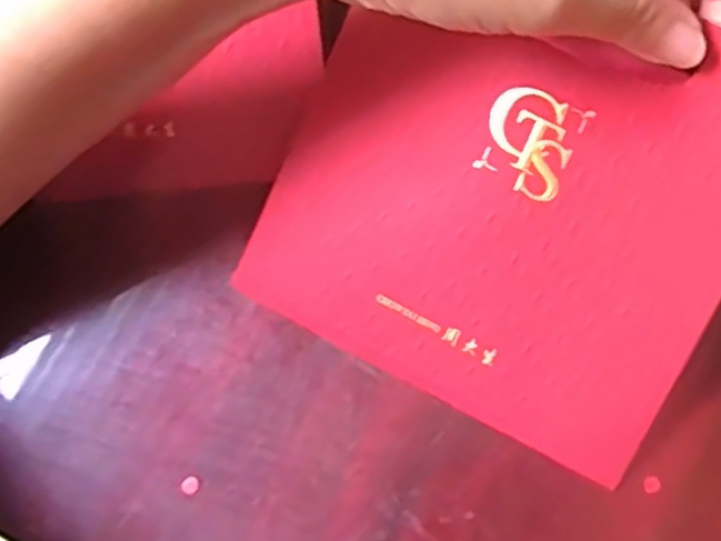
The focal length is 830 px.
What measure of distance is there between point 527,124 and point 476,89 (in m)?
0.019

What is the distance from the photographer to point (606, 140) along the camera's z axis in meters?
0.230

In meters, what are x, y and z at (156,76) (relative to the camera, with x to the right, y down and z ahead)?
(-0.052, -0.051, 0.225)

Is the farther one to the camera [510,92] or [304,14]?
[304,14]

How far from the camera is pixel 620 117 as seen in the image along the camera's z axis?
0.228m

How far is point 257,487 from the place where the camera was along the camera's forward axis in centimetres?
28.2

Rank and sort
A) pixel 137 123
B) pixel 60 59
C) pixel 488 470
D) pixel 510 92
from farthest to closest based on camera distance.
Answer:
1. pixel 137 123
2. pixel 488 470
3. pixel 510 92
4. pixel 60 59

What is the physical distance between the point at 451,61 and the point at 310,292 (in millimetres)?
88

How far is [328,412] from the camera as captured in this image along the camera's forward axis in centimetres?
28.0

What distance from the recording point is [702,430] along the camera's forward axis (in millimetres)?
255

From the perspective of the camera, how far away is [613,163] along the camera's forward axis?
23.1 cm

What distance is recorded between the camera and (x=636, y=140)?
0.228 metres

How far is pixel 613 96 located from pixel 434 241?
70mm

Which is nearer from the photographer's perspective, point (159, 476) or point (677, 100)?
point (677, 100)

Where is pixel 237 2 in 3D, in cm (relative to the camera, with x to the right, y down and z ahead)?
(-2.9, -6.5, 20.4)

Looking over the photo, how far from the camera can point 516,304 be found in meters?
0.252

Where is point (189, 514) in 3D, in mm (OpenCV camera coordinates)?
(-52, 77, 286)

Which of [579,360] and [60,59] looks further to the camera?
[579,360]

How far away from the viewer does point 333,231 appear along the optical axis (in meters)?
0.271

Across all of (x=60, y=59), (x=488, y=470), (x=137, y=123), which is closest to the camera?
(x=60, y=59)

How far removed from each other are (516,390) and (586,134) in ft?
0.273

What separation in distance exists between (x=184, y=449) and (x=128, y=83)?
12.6cm

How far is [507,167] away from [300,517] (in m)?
0.128
